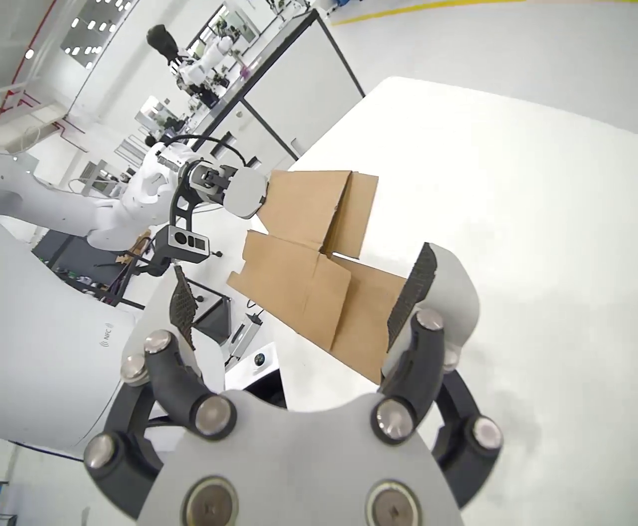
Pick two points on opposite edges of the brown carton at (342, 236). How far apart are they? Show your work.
Actual span ≈ 15.1 cm
Edges: (302, 335), (367, 175)
Apparent span = √((367 − 302)² + (335 − 175)²) = 173 px
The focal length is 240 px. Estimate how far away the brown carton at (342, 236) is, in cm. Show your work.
Distance from the camera = focal length × actual span ÷ apparent span = 240 × 15.1 ÷ 173 = 20.9 cm
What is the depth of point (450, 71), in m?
1.525
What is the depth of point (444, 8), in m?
1.971
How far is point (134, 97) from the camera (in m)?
4.725
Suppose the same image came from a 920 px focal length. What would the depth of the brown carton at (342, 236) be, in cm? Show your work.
Distance from the camera = focal length × actual span ÷ apparent span = 920 × 15.1 ÷ 173 = 80.3 cm
